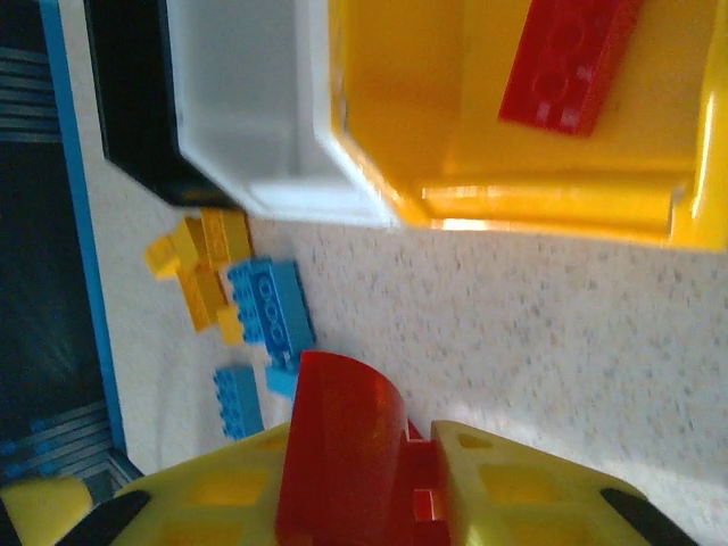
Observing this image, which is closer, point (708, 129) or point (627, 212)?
point (708, 129)

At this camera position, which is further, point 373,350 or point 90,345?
point 90,345

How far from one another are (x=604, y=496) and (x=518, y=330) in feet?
0.52

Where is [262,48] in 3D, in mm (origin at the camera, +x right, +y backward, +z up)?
(-61, -262, 136)

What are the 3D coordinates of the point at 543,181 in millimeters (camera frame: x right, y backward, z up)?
(61, -153, 33)

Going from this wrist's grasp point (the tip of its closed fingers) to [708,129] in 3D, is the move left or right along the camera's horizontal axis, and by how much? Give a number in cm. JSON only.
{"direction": "right", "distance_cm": 7.6}

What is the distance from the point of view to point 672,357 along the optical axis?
172mm

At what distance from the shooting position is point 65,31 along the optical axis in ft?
1.81

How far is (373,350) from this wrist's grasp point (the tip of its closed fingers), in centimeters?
18.9

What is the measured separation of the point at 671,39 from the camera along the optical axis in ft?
0.50

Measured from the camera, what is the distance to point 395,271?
0.26 m

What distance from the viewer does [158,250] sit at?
415mm

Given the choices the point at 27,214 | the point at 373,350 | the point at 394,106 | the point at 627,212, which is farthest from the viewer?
the point at 27,214

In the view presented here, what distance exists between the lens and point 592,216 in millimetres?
150

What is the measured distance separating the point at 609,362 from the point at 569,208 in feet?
0.25

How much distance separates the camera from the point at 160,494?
6.2cm

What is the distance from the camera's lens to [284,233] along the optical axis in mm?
323

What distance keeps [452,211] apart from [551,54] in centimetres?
6.7

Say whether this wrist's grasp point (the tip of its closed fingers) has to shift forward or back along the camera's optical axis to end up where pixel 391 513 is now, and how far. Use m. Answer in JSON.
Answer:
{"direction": "back", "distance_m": 0.025}

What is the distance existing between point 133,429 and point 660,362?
2.239ft

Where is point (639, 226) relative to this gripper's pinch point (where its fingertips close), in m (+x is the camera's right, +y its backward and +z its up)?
(0.087, -0.050, 0.051)

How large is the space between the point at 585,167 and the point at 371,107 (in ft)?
0.29

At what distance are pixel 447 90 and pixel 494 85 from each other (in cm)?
2.1

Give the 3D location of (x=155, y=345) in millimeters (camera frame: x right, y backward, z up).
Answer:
(-252, -530, -81)

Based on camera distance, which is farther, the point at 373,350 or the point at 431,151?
the point at 373,350

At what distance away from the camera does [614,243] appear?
0.18 metres

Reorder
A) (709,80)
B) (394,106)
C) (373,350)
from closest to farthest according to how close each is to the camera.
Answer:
(709,80) < (394,106) < (373,350)
